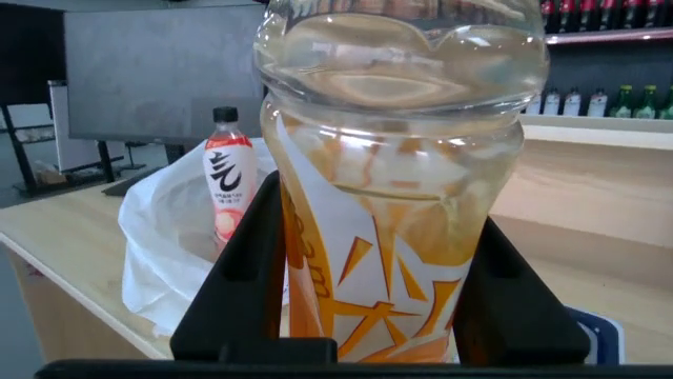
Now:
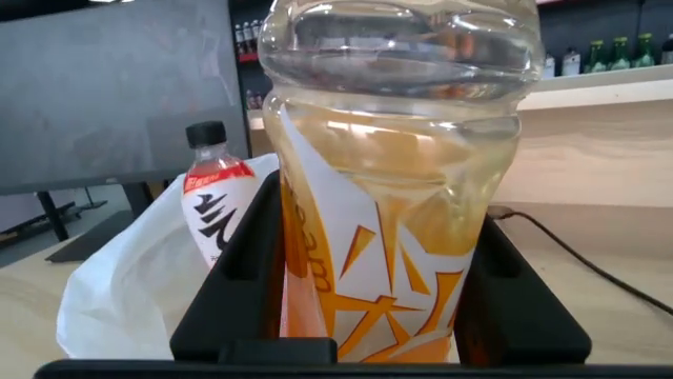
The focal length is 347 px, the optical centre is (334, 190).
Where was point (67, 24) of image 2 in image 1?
[147, 19]
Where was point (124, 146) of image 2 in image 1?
[172, 116]
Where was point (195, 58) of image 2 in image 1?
[234, 57]
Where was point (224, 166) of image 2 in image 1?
[233, 137]
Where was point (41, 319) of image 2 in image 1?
[96, 229]
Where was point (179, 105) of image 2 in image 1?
[217, 91]
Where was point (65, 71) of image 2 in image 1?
[139, 53]
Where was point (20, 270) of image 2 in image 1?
[83, 197]
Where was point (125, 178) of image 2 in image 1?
[168, 140]
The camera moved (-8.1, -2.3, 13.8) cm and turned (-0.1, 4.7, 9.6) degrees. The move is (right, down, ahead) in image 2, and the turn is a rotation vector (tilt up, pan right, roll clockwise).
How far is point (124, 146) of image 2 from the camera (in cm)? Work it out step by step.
In image 1: (172, 116)
Lens distortion: small
With the camera's turn undone = (172, 116) rotated by (0.1, -4.7, -9.6) degrees = (125, 144)
Disparity in y = 144 - 146 = -2 px, too small to triangulate
Depth by eye ~ 57.2 cm
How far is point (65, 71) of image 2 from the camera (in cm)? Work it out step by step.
In image 1: (139, 53)
Lens distortion: small
With the camera's turn undone = (139, 53) rotated by (0.1, -4.7, -9.6) degrees = (78, 84)
Disparity in x = 78 - 65 = 13 px
Pixels from centre = 78 - 334 = -256 px
Depth = (focal length * move right - pixels from centre * move ahead) / disparity = (347 * (-8.1) - (-256) * 13.8) / 13 = (-2810.7 - (-3532.8)) / 13 = 722.1 / 13 = 55.5 cm
